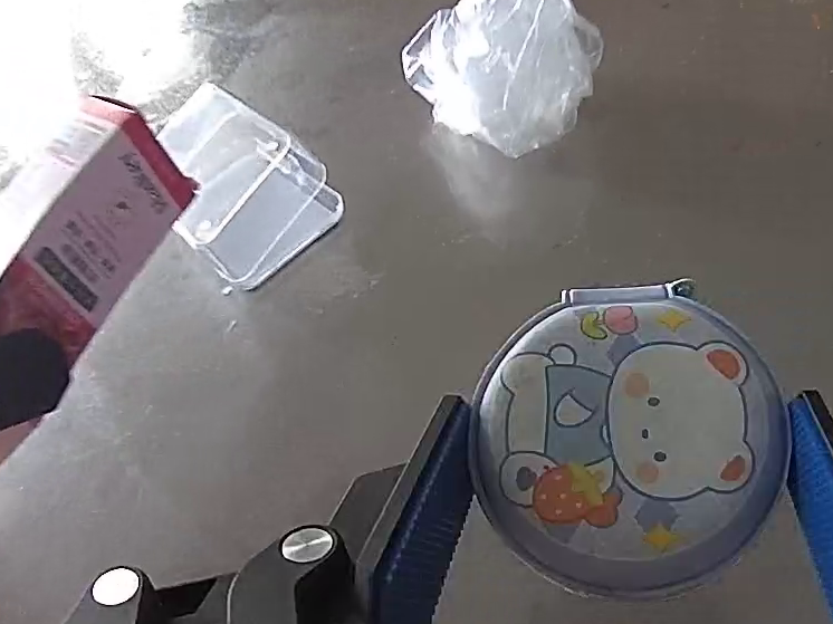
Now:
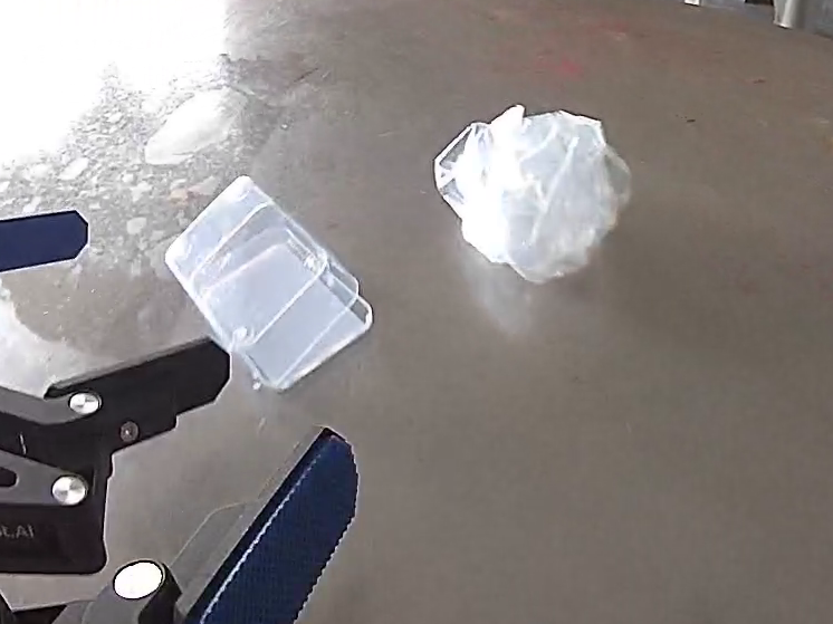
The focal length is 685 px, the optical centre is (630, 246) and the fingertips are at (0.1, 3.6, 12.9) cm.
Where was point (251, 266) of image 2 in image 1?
[215, 170]
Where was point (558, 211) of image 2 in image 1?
[528, 76]
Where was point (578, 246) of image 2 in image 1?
[553, 112]
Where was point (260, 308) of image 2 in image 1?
[222, 204]
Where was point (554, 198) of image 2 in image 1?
[523, 64]
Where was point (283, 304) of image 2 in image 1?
[242, 196]
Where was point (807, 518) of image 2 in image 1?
[826, 366]
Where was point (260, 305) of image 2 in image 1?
[222, 201]
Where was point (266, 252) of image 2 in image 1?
[230, 157]
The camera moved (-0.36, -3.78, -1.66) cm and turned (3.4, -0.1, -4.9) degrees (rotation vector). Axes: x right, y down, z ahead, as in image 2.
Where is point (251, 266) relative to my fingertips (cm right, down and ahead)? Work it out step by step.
Same point in image 1: (215, 170)
Lens distortion: too large to triangulate
Depth: about 25.5 cm
Right of the camera: about -15.9 cm
Down from the camera: about 0.8 cm
From the fingertips = (right, down, depth) - fingertips = (-15.9, 0.8, 25.5) - (0.1, 3.6, 12.9) = (-16.0, -2.8, 12.6) cm
Would the fingertips close on that exact spot? no
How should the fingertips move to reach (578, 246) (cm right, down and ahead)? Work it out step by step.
Same point in image 1: (553, 112)
Lens distortion: small
Without the rotation = (553, 112) rotated by (-3.4, 0.1, 4.9) degrees = (565, 148)
Shift in y = 148 - 246 = -98 px
Pixels from centre = 148 - 246 = -98 px
Depth = (focal length * move down - pixels from centre * move ahead) / shift = (685 * (-3.78) - (-98) * (-1.66)) / (-98) = (-2589.3 - 162.68) / (-98) = -2751.98 / (-98) = 28.1 cm
Right of the camera = (x - centre x) * depth / focal length = (578 - 630) * 28.1 / 685 = -2.1 cm
Down from the camera = (y - centre y) * depth / focal length = (246 - 246) * 28.1 / 685 = 0.0 cm
From the fingertips = (right, down, depth) - fingertips = (-2.1, 0.0, 28.1) - (0.1, 3.6, 12.9) = (-2.2, -3.6, 15.2) cm
Would the fingertips close on that exact spot? no
